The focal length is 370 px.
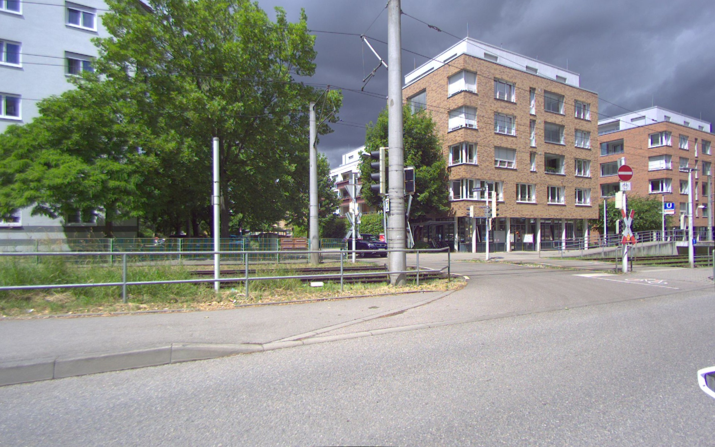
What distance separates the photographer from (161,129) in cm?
1596

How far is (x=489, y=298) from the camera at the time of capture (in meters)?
7.47

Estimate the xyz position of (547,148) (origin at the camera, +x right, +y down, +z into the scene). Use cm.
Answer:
(1735, -695, 3399)

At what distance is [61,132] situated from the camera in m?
16.0

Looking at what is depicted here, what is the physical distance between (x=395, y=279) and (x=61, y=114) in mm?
16183

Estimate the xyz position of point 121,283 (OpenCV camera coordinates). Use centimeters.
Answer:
(-402, 93, 618)

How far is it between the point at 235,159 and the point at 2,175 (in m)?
9.91

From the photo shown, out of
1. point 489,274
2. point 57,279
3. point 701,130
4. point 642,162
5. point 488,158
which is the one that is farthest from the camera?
point 701,130

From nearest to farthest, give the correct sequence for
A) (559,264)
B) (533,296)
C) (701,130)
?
(533,296) → (559,264) → (701,130)

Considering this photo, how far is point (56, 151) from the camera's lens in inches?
599

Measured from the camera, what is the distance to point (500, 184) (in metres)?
31.1

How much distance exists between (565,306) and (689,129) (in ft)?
193

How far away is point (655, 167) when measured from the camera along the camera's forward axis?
45398 millimetres

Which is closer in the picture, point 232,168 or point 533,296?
point 533,296

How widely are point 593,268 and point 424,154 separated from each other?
16160 millimetres

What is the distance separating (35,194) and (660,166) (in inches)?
2298

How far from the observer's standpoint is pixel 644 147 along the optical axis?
46405mm

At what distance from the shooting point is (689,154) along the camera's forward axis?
48312 millimetres

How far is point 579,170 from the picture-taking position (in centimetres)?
3692

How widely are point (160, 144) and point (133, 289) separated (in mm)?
10450

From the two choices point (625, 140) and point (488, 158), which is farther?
point (625, 140)

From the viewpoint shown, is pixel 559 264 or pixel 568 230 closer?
pixel 559 264

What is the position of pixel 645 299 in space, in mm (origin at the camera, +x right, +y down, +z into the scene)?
(6156, 1509, 7900)
